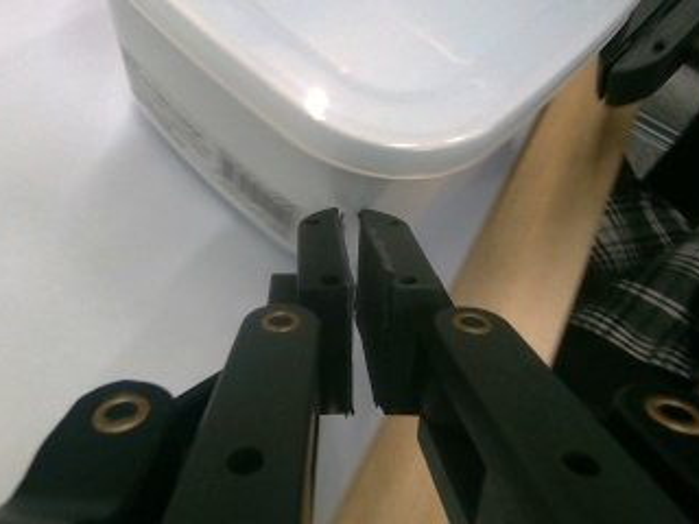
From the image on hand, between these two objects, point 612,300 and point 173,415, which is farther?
point 612,300

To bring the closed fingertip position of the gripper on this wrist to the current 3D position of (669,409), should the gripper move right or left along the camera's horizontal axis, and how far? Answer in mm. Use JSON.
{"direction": "right", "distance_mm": 37}

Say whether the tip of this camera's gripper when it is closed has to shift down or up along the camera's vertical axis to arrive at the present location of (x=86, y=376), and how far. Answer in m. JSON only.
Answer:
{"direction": "down", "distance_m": 0.023}

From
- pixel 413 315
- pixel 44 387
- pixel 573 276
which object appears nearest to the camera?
pixel 413 315

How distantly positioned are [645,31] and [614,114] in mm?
111

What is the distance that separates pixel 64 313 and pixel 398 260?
9.2 cm

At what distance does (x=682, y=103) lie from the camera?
1.376 metres

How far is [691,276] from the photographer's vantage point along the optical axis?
0.242 m

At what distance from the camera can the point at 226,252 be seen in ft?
0.460

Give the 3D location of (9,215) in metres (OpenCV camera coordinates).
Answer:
(-0.098, -0.014, 0.129)

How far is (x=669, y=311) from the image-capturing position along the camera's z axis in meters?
0.232

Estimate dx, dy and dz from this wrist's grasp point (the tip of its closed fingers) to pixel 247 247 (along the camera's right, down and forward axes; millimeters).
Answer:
(-33, -11, 28)

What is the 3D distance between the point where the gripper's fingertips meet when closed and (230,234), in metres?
0.051

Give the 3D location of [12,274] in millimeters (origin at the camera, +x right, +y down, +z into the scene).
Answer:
(-92, 3, 122)

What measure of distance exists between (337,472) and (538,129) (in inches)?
6.79

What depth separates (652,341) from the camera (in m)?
0.222

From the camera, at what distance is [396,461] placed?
14.1 centimetres

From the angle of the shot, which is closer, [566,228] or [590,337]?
[566,228]

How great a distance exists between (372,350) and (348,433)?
46 mm

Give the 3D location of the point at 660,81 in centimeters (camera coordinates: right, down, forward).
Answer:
(9.0, -5.3, 14.4)

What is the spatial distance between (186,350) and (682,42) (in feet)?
0.525

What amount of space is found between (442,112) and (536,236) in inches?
4.64

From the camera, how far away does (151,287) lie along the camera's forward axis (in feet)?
0.427

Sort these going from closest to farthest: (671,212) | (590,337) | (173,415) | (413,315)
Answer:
(173,415)
(413,315)
(590,337)
(671,212)

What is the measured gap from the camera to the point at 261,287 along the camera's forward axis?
0.451 feet

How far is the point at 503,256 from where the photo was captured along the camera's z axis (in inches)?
7.28

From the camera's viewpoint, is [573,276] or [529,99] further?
[573,276]
